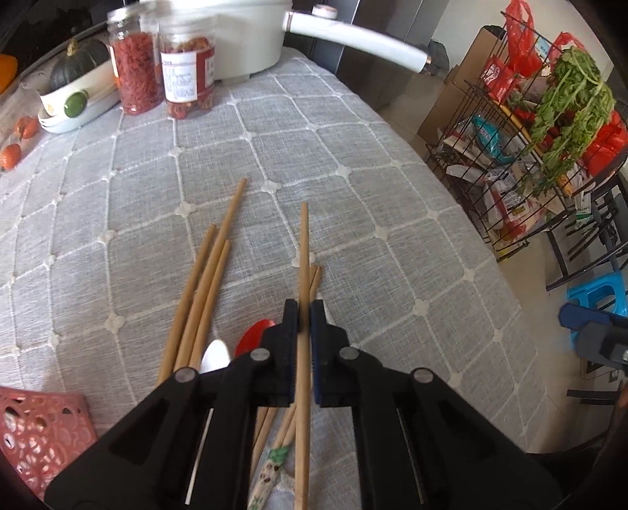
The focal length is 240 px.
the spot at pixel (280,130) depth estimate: 22.8 centimeters
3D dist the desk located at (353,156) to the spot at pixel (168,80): 20.8 centimeters
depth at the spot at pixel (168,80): 16.8 centimeters
